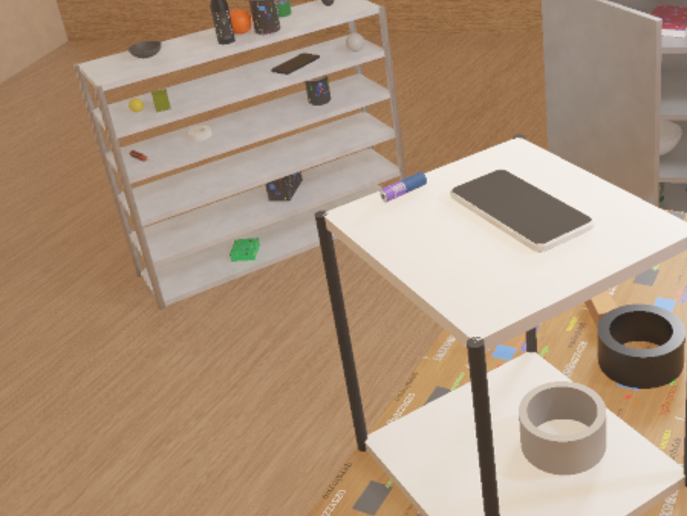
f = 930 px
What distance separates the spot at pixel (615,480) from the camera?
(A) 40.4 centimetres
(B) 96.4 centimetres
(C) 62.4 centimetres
(B)
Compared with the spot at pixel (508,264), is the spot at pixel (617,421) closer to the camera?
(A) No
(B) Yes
(A)
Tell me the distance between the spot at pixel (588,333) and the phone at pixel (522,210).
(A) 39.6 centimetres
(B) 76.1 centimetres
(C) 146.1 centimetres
(A)
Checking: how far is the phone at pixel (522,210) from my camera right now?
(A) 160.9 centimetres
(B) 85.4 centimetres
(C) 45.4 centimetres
(B)
